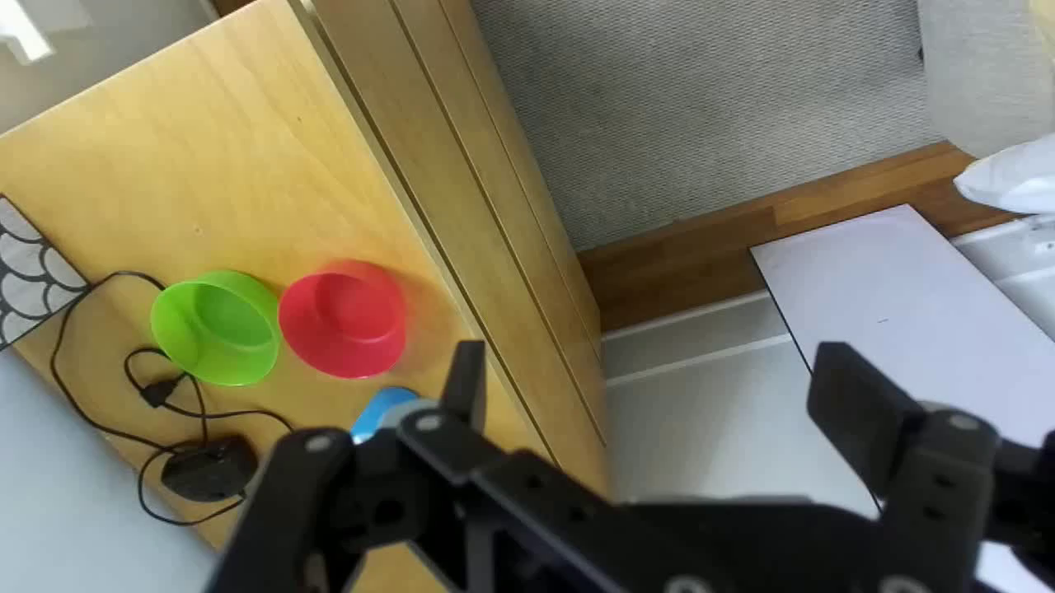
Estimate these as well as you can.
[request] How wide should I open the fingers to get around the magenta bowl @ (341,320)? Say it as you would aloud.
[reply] one hundred seventeen millimetres
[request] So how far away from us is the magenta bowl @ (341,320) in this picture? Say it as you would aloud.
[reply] six hundred four millimetres
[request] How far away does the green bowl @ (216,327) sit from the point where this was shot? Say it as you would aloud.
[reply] six hundred eighteen millimetres
